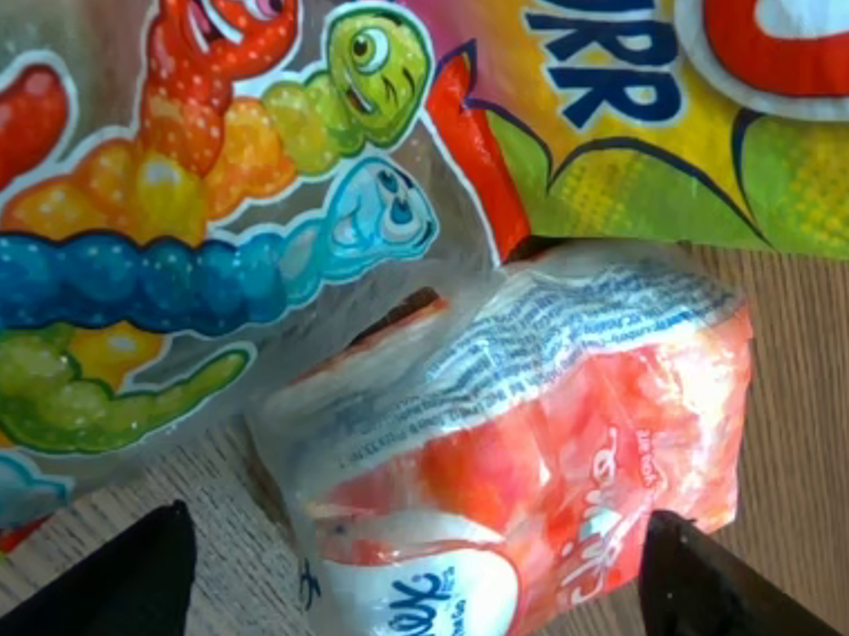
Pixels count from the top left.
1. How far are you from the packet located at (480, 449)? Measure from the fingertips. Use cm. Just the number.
1.8
